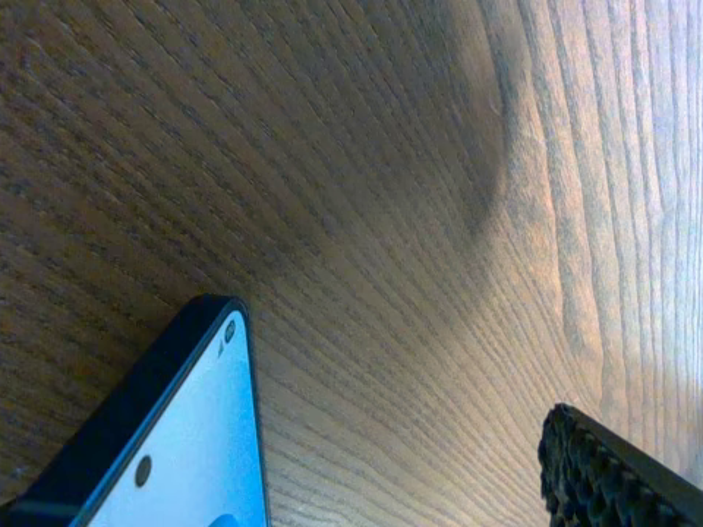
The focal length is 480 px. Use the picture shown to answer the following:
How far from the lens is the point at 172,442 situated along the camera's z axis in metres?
0.072

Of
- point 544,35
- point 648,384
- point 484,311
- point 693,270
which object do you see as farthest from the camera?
point 648,384

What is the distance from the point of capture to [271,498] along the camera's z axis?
12.1 centimetres

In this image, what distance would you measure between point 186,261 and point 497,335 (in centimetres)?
10.7

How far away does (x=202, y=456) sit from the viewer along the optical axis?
0.268ft

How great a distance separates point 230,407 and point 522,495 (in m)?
0.186

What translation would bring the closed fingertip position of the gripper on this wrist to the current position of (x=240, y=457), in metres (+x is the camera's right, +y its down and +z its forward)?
(-0.025, 0.005, 0.001)

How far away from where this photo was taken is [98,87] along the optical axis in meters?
0.070

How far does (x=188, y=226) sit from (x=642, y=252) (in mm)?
193

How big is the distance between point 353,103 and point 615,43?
94 mm

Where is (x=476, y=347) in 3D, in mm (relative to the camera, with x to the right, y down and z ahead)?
(40, 27, 151)

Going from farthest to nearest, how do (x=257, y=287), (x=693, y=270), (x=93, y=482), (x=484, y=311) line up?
(x=693, y=270) > (x=484, y=311) > (x=257, y=287) > (x=93, y=482)

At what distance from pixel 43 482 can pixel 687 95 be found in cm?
22.1

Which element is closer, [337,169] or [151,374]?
[151,374]

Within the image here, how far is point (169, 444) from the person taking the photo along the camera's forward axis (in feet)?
0.235

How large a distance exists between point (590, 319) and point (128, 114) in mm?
186

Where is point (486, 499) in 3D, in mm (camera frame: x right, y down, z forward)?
(57, 100, 198)

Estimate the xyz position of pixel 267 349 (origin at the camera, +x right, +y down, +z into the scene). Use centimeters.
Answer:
(-1.8, 1.9, 10.4)

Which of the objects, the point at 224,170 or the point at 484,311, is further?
the point at 484,311

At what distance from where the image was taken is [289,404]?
11.3 cm

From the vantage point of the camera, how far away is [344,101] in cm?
9.3

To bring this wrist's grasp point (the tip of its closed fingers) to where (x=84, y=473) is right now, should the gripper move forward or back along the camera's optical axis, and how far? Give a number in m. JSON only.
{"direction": "back", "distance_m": 0.029}

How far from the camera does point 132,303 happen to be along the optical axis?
8.4cm

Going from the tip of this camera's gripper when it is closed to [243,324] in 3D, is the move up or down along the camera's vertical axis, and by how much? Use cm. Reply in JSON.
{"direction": "up", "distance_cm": 2.2}

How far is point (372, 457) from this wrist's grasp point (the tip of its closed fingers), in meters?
0.051

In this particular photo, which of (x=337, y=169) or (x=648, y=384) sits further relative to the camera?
(x=648, y=384)

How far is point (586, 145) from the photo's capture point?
146mm
